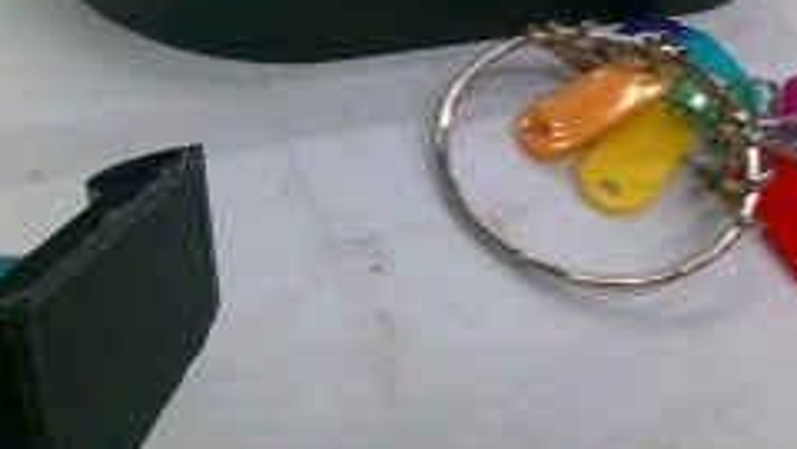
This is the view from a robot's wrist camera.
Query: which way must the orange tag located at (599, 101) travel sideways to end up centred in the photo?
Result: Left
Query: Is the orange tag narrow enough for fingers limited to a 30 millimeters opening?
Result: Yes
